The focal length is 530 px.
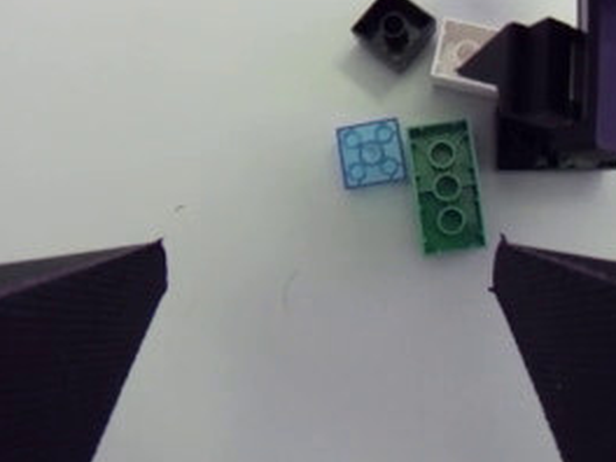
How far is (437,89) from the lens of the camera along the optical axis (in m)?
0.265

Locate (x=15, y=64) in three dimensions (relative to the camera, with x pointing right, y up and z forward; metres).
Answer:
(-0.220, 0.113, 0.337)

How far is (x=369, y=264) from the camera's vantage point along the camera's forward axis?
0.277m

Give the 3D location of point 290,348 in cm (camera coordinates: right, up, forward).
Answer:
(-1.0, -6.5, 28.9)

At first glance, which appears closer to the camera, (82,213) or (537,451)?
(537,451)

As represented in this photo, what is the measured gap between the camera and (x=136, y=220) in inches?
12.23

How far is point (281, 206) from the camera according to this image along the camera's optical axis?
28.7cm

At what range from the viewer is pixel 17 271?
0.073 meters

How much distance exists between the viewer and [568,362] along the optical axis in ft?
0.275

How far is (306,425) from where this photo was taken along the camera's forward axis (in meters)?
0.288

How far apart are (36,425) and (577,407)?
0.281ft

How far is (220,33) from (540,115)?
0.206 metres

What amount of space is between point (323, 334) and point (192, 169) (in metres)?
0.119

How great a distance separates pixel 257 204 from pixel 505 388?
6.59 inches

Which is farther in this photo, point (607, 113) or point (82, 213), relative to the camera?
point (82, 213)

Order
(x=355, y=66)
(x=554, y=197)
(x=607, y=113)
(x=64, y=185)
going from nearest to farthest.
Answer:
(x=607, y=113), (x=554, y=197), (x=355, y=66), (x=64, y=185)

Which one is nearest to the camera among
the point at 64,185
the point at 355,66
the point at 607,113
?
the point at 607,113

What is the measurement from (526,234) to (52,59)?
322 millimetres

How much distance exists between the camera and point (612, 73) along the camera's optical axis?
0.129 metres

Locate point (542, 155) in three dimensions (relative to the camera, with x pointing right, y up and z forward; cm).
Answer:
(11.1, 3.2, 23.3)

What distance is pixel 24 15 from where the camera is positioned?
1.102 ft

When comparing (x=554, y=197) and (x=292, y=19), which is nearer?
(x=554, y=197)

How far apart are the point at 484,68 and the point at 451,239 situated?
0.300 ft
